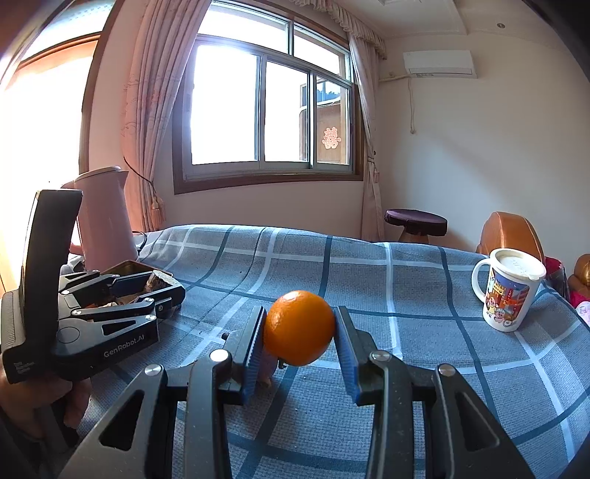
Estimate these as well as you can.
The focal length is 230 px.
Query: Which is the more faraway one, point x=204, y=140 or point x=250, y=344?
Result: point x=204, y=140
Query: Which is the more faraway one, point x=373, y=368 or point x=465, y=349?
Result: point x=465, y=349
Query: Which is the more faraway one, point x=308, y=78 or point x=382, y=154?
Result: point x=382, y=154
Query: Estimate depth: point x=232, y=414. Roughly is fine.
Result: ~149 mm
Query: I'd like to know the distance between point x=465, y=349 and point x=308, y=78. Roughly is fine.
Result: ~2114 mm
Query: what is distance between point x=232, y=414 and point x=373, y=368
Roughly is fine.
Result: ~148 mm
